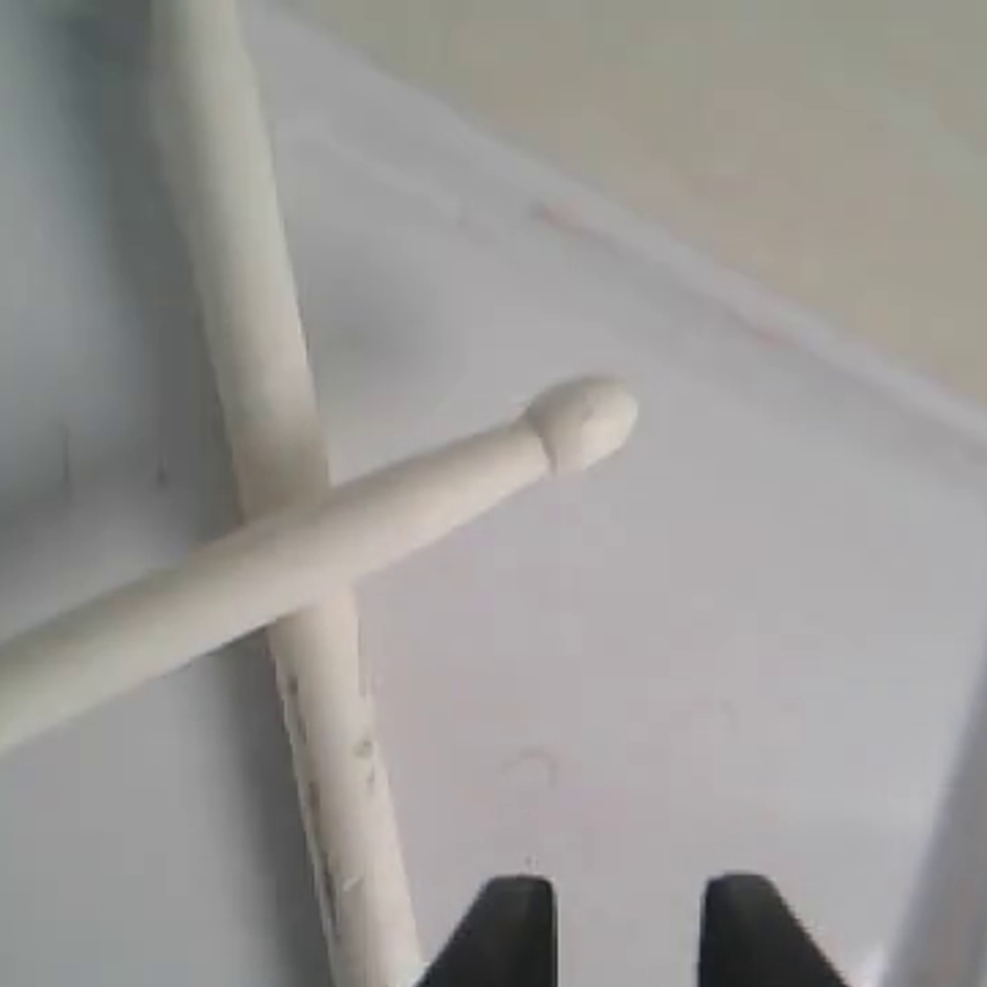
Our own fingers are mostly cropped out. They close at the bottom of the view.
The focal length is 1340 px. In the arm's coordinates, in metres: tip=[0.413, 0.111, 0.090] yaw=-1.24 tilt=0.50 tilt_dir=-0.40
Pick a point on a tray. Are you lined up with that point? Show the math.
Tray: at (786, 643)
Where the gripper would land: (390, 807)
Gap right in the picture ≈ 0.075 m
Gap up in the picture ≈ 0.028 m
Picture right, in the arm's axes = (cos(yaw), sin(yaw)) = (cos(-1.24), sin(-1.24)) = (0.325, -0.946)
Picture up, in the arm's axes = (-sin(yaw), cos(yaw)) = (0.946, 0.325)
Move = gap right × picture right + gap up × picture up = 0.075 × (0.325, -0.946) + 0.028 × (0.946, 0.325) = (0.051, -0.062) m
New position = tip + move = (0.413, 0.111) + (0.051, -0.062) = (0.464, 0.049) m
Distance to move = √(0.051² + (-0.062)²) = 0.080 m
Lined up (within 0.02 m)? 0.080 ≥ 0.02, so no
